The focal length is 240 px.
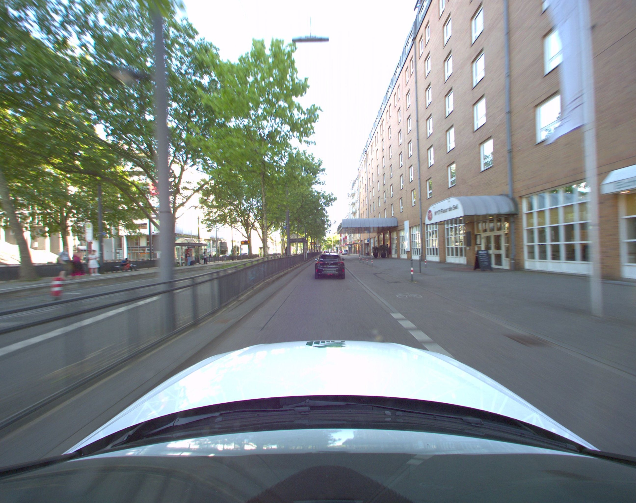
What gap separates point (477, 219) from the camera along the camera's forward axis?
52.1ft

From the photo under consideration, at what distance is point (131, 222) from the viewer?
3473 centimetres

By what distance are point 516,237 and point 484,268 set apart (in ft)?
7.07

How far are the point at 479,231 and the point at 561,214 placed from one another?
5711mm

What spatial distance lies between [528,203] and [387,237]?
25.9m

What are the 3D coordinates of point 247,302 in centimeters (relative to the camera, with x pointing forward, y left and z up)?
(669, 210, -147)

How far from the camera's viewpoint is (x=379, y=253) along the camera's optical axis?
4330cm

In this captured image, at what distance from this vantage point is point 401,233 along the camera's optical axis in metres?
31.0

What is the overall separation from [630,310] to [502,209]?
27.5 ft

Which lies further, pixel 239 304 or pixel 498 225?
pixel 498 225

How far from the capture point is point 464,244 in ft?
56.7

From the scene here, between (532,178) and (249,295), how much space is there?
13.7 meters

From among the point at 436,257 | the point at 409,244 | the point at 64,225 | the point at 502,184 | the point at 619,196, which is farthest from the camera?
the point at 64,225

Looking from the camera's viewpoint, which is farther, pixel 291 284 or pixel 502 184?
pixel 502 184

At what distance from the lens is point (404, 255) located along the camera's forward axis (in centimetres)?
3041

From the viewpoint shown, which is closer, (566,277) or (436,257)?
(566,277)

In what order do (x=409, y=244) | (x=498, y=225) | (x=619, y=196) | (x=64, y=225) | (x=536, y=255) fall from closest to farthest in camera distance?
(x=619, y=196), (x=536, y=255), (x=498, y=225), (x=409, y=244), (x=64, y=225)

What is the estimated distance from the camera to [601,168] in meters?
8.51

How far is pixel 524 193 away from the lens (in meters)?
11.8

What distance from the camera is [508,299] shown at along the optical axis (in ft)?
21.5

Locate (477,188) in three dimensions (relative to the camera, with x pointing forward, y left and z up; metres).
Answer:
(15.32, -9.97, 3.91)

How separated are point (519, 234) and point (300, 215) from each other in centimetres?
1630

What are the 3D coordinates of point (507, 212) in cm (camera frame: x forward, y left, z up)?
(1212, -940, 187)
